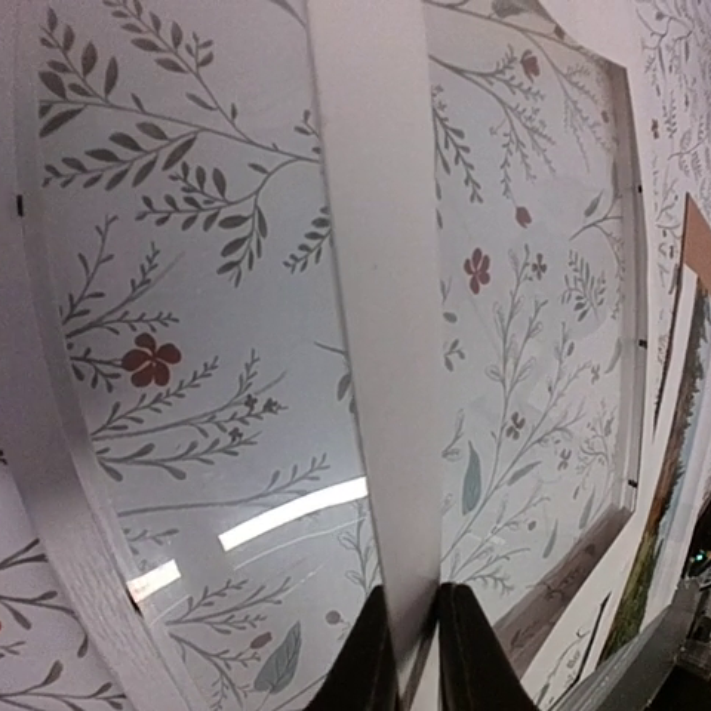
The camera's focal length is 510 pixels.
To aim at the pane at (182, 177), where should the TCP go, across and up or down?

Left by 6.1 cm; up by 7.7 cm

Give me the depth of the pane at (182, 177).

Around 11.4 cm

